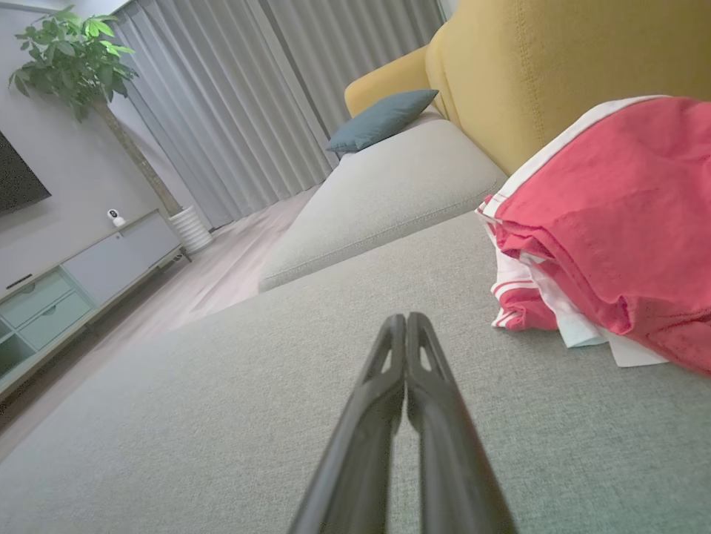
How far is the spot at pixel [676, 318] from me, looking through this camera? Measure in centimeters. 15.2
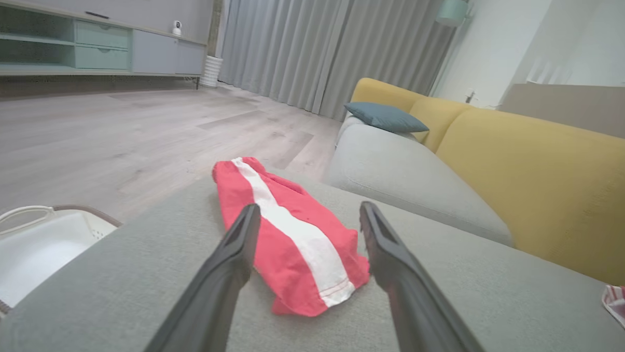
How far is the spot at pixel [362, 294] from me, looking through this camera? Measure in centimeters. 27.8
